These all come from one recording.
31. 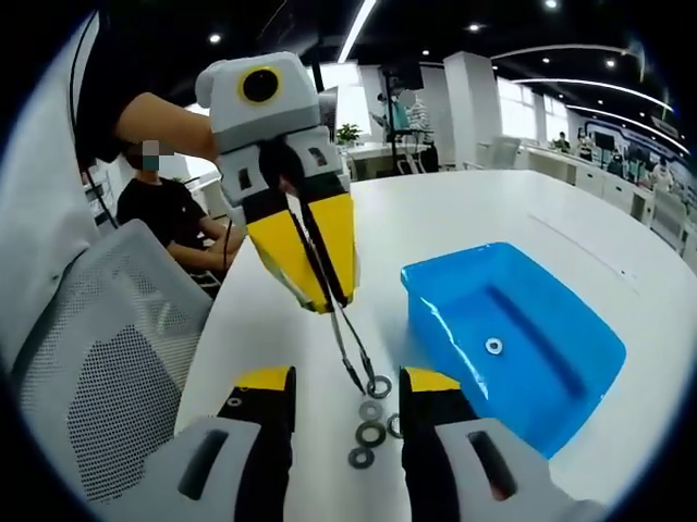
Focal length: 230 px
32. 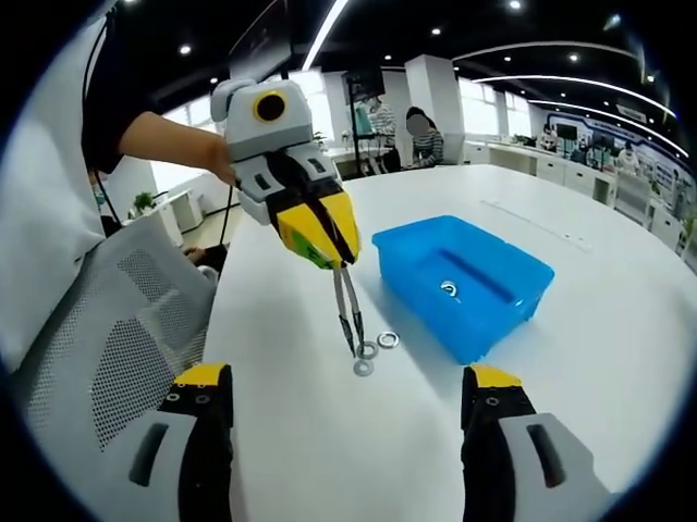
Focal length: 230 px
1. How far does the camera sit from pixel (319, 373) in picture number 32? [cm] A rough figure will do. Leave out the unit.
17
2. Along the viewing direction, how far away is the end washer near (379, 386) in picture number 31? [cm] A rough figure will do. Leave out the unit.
15
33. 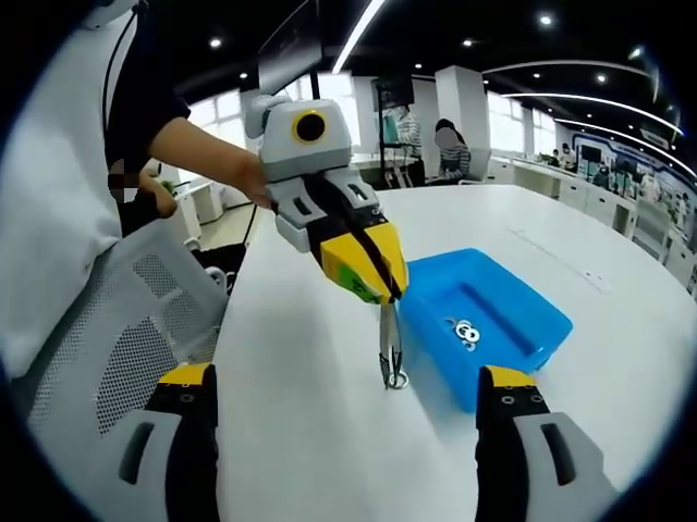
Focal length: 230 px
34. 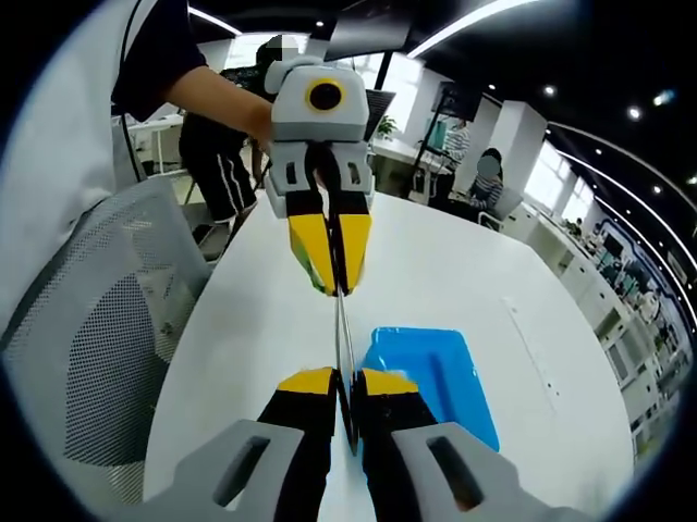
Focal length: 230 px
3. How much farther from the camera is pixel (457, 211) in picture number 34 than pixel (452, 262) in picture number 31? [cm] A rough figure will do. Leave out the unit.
180
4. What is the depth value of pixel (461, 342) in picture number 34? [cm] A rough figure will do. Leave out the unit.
25
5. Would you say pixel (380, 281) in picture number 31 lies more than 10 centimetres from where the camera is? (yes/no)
yes
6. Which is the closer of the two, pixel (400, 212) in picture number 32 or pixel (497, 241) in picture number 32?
pixel (497, 241) in picture number 32
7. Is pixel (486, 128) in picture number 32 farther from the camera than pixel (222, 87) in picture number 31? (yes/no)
yes
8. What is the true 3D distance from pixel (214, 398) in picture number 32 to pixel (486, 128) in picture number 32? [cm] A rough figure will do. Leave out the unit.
621
